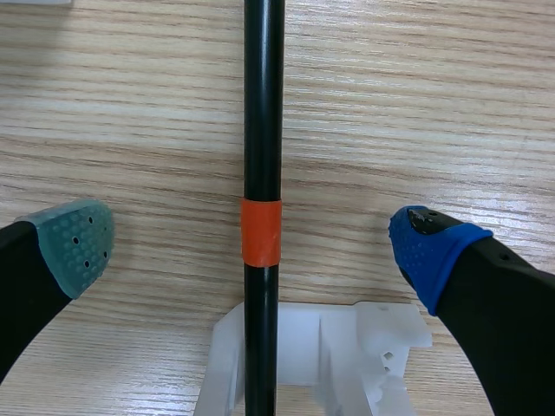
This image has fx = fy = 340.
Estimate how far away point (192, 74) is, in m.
0.118
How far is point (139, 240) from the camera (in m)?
0.139
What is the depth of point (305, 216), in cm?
13.5
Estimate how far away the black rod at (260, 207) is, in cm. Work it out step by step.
Real size ≈ 1.2 cm
Edge pixels: (243, 207), (280, 208)
Size in pixels = √((280 - 243)² + (208 - 207)²) = 37 px
Distance from the camera = focal length · real size / size in pixels = 340 · 1.2 / 37 = 11.0 cm
